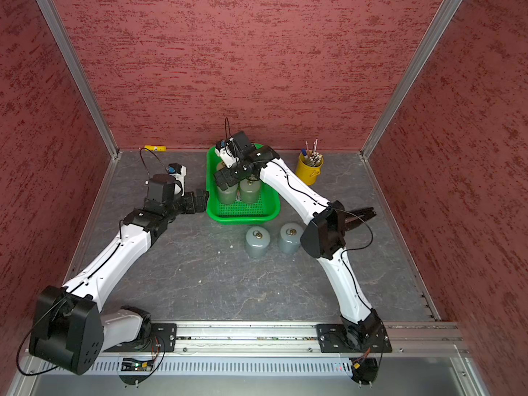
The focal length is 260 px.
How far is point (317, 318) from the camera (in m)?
0.796
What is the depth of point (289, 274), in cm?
87.8
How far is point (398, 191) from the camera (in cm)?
104.5
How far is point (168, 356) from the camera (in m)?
0.734
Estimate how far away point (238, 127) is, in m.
1.172
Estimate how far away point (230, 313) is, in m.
0.801
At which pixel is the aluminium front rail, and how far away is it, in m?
(215, 337), 0.768 m
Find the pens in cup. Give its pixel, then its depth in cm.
(313, 158), 97.7 cm
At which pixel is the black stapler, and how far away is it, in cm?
(362, 214), 99.8 cm
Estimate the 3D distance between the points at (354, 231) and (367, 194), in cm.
20.4
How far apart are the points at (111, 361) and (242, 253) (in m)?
0.482
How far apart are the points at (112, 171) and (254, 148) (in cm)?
74.9
